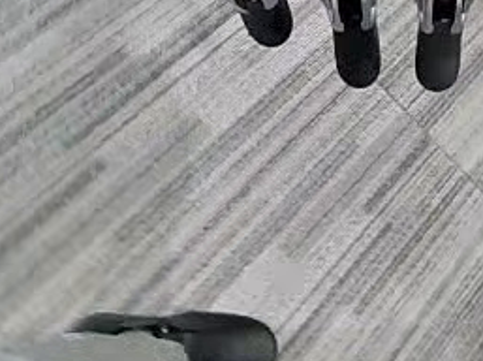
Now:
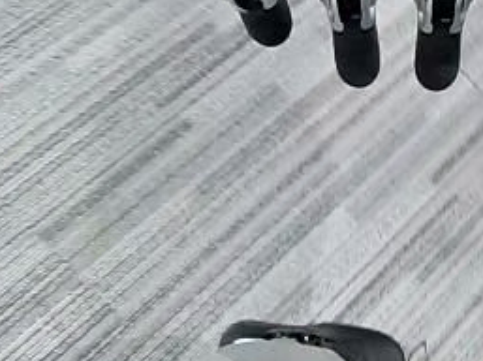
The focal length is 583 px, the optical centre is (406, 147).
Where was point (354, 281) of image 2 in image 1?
[290, 320]
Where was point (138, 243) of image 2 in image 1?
[48, 300]
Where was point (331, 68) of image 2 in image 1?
[264, 91]
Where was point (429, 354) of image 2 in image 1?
out of view
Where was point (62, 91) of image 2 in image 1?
out of view
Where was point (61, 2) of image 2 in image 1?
out of view
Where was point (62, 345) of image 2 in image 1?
out of view
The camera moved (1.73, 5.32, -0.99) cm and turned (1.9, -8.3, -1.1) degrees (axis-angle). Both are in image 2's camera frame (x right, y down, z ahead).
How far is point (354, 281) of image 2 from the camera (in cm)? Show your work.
In image 1: (290, 320)
Lens distortion: small
Corrected for the turn = (290, 320) rotated by (-1.9, 8.3, 1.1) degrees = (372, 336)
Shift in y = 336 − 281 = 55 px
Pixels from centre = 336 − 147 = 189 px
Depth = (focal length × move down − pixels from centre × move ahead) ÷ shift = (583 × 5.32 − 189 × (-0.99)) ÷ 55 = (3101.56 − (-187.11)) ÷ 55 = 3288.67 ÷ 55 = 59.8 cm
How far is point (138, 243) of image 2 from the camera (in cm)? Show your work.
In image 1: (48, 300)
Lens distortion: small
Corrected for the turn = (48, 300) rotated by (-1.9, 8.3, 1.1) degrees = (150, 303)
Shift in y = 303 − 243 = 60 px
Pixels from centre = 303 − 147 = 156 px
Depth = (focal length × move down − pixels from centre × move ahead) ÷ shift = (583 × 5.32 − 156 × (-0.99)) ÷ 60 = (3101.56 − (-154.44)) ÷ 60 = 3256 ÷ 60 = 54.3 cm
